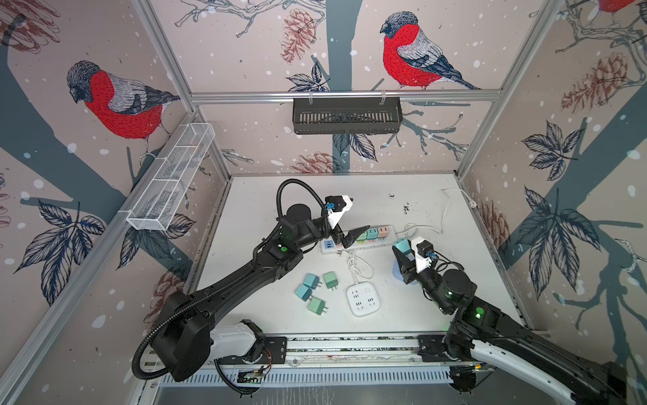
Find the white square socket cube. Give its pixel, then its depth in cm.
(363, 298), 82.4 cm
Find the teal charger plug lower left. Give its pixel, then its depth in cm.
(304, 292), 83.8 cm
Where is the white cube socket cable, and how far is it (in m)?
(359, 267), 0.923 m
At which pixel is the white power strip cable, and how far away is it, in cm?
(473, 204), 114.4 cm
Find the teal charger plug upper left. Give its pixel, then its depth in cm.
(312, 280), 86.5 cm
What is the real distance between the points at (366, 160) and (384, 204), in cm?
25.2
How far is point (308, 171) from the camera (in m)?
1.271
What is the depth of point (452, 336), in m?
0.662
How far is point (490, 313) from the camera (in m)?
0.559
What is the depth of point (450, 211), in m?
1.060
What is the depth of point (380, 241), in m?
0.965
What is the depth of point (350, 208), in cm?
60.5
